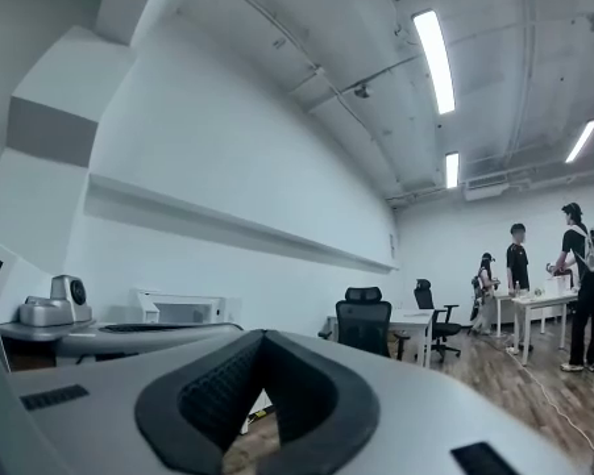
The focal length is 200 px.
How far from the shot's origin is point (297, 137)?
1865 millimetres

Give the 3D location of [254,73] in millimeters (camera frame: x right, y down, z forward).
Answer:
(-352, -1547, 1514)

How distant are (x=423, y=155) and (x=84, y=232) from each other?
442.3 centimetres

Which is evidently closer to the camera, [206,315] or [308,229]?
[206,315]

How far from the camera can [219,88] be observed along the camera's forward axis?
1169 millimetres

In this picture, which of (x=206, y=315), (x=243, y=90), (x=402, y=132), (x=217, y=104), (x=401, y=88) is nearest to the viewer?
(x=206, y=315)

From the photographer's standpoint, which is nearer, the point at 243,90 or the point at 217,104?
the point at 217,104

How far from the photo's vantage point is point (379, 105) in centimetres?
229.1

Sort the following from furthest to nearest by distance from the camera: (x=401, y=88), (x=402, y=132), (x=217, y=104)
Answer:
(x=402, y=132) → (x=401, y=88) → (x=217, y=104)

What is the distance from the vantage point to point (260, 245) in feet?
4.883

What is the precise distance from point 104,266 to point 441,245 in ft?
17.723

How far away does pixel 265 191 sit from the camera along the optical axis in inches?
55.07

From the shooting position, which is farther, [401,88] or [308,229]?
[401,88]

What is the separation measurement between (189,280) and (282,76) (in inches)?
81.81

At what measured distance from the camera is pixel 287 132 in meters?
1.759

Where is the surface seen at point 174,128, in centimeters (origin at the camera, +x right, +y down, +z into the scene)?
(-66.3, -61.2, 88.9)

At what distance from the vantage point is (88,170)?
20.99 inches

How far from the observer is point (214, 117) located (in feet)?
3.642

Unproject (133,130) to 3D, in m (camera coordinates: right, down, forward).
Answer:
(-0.784, -0.531, 0.708)

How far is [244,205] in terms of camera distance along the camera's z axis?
1.219 metres

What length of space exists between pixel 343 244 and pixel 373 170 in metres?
1.930

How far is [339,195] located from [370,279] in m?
1.742

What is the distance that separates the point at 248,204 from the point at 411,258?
4458 millimetres
